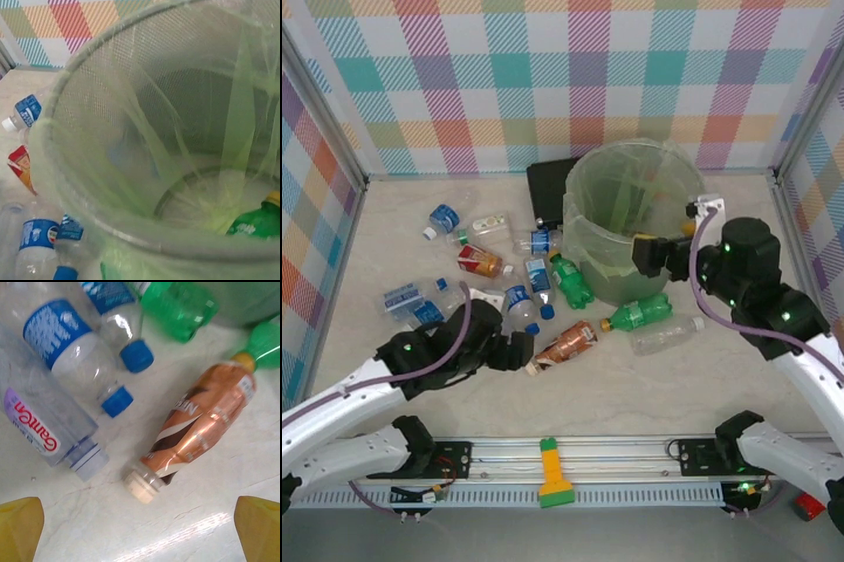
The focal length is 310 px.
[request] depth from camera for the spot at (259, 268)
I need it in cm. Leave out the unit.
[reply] 14.2
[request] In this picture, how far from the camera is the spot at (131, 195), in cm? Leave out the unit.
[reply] 37.7
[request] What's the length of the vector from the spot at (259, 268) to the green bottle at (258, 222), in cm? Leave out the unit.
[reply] 23.6
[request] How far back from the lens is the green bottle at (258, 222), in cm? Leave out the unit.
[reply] 36.1
